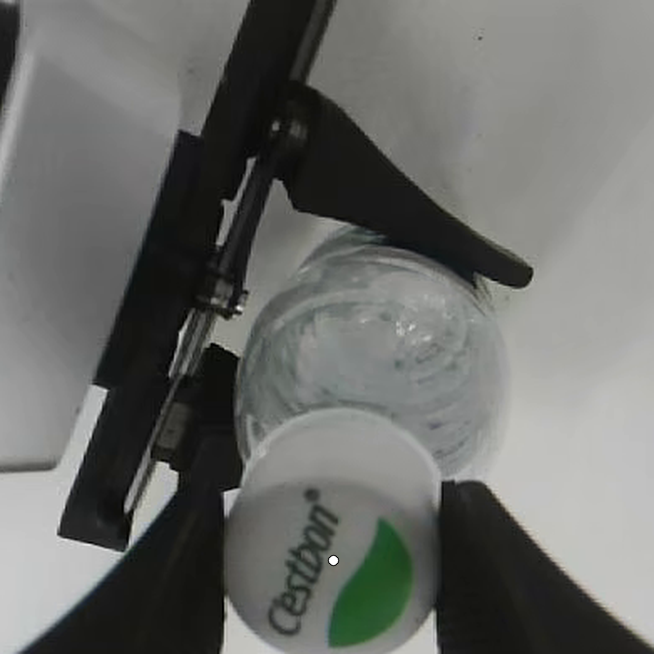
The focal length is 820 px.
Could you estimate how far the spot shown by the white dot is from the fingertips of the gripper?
roughly 6 mm
